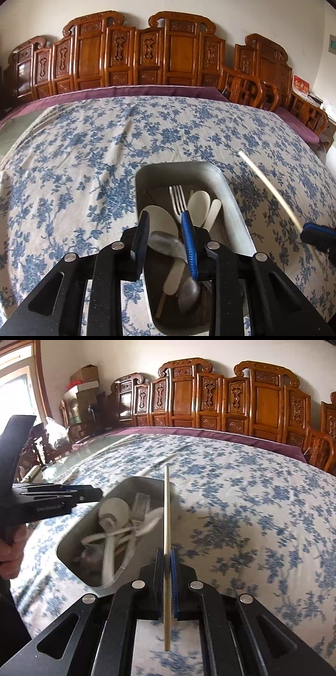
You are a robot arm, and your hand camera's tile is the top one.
Input: Compare the depth of the spot at (133, 134) and the grey metal utensil tray seen at (235, 205). Which is farther?
Output: spot at (133, 134)
Input: How far away from the viewer does the spot at (206, 223) sit? Give it in millimetres. Just the number.
Output: 197
Input: Tell me the distance from the viewpoint to the floral tablecloth seen at (89, 160). Give it in millimetres. Just the number.
Output: 290
Input: Could you figure out which of the metal fork seen at (177, 197) and the metal spoon seen at (191, 292) is farther away?
Output: metal fork
Input: How much larger is the depth of the spot at (56, 159) than that of the spot at (196, 220)? Give it in millimetres. Just the number.
Output: 79
Input: Estimate the camera's range to the spot at (76, 70). Give it in millimetres. Just the number.
Output: 917
Input: What's the range from the camera to the spot at (92, 69)? Give it in millimetres. Just the number.
Output: 942
Input: What's the distance from my viewpoint to the spot at (192, 71)? Give it in millimetres. Just the number.
Output: 1046
